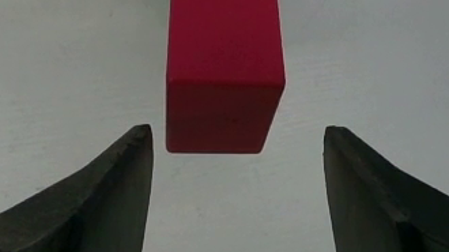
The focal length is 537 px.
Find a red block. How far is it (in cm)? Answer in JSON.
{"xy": [225, 45], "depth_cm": 13.8}
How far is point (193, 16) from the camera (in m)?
0.14
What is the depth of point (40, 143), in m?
0.32
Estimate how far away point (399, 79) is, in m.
0.35
